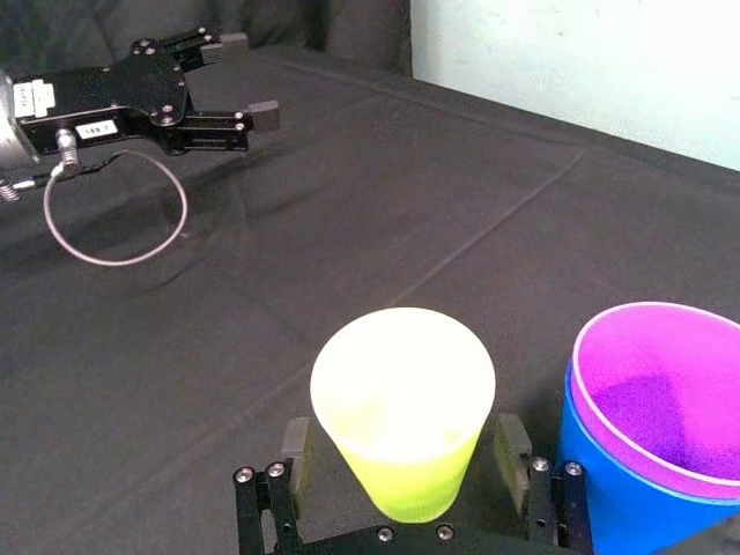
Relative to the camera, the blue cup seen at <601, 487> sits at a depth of 5.7 inches.
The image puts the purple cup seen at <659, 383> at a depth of 6.9 inches.
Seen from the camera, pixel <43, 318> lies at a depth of 12.8 inches.
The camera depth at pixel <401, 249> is 13.3 inches.
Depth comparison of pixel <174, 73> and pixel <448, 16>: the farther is pixel <448, 16>.
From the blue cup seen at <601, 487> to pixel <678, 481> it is 1.2 inches.
